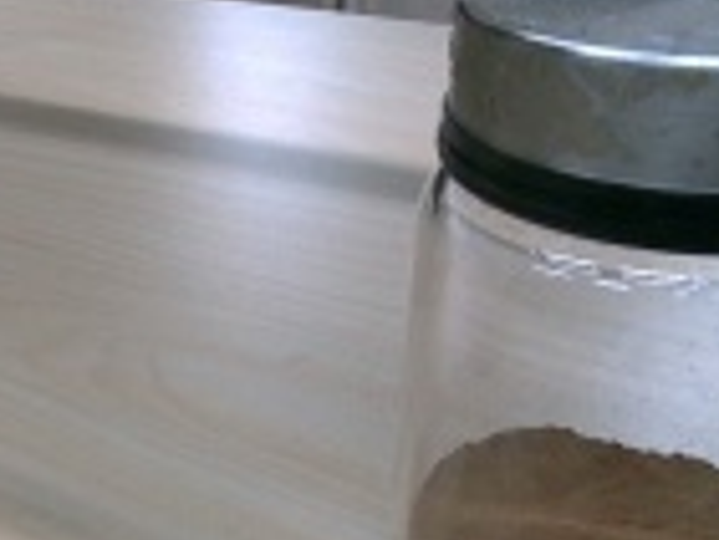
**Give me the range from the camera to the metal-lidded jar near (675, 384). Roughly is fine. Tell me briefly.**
That's 132 mm.

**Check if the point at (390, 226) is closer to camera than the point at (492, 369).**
No.

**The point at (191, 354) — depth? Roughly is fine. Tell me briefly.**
Roughly 272 mm from the viewpoint.

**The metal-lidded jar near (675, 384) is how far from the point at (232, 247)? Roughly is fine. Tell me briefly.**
I'd say 211 mm.

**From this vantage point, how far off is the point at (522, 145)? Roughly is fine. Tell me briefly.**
Close to 130 mm.

